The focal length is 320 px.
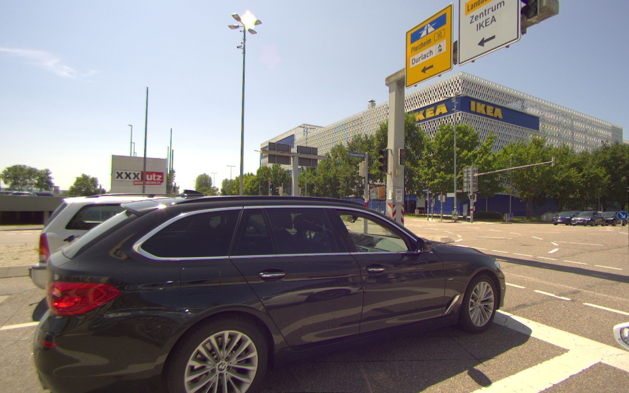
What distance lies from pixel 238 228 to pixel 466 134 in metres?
60.8

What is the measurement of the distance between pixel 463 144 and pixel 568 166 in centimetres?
1843

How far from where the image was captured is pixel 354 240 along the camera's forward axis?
4.27 metres

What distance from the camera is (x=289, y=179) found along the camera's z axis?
93.4 feet

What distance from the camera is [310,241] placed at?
4.08 metres

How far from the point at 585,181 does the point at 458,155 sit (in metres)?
24.5

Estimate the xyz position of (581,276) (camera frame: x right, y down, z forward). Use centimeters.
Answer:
(526, 148, 642)

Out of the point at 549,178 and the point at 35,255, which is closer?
the point at 35,255

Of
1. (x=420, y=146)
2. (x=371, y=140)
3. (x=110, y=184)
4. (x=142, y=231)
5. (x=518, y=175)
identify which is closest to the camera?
(x=142, y=231)

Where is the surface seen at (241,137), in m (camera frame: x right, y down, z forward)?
(-5.45, -4.29, 23.23)

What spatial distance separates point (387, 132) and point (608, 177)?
79436mm

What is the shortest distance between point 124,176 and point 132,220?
35.4 m

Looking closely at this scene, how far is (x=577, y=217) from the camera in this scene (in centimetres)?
3204

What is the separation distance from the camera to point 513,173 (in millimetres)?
51613

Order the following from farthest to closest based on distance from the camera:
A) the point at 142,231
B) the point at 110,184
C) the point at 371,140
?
the point at 371,140 > the point at 110,184 > the point at 142,231

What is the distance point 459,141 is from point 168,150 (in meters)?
44.1

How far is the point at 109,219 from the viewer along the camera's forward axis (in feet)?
7.66

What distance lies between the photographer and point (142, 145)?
28307mm

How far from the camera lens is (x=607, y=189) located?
6642cm

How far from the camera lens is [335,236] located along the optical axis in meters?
4.46

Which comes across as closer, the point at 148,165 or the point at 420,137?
the point at 148,165

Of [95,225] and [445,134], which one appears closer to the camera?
[95,225]

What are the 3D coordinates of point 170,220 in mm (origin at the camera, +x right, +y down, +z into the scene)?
(-998, 141, 2199)
